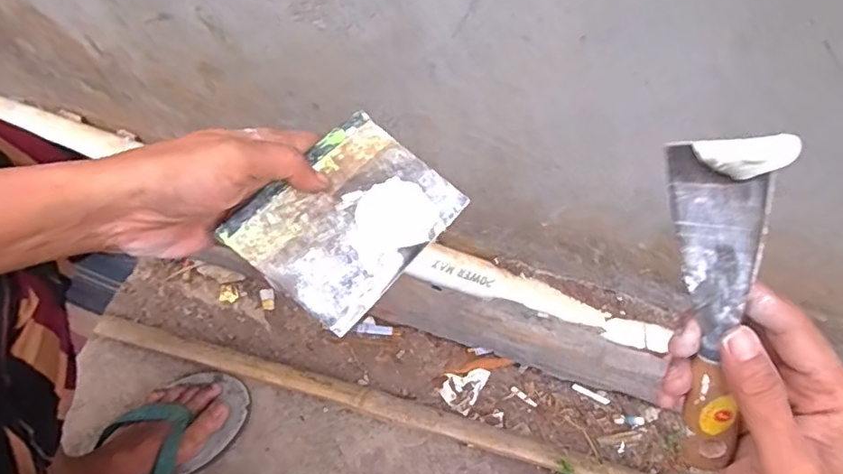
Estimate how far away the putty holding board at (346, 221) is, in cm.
33.1
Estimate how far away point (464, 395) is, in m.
0.65
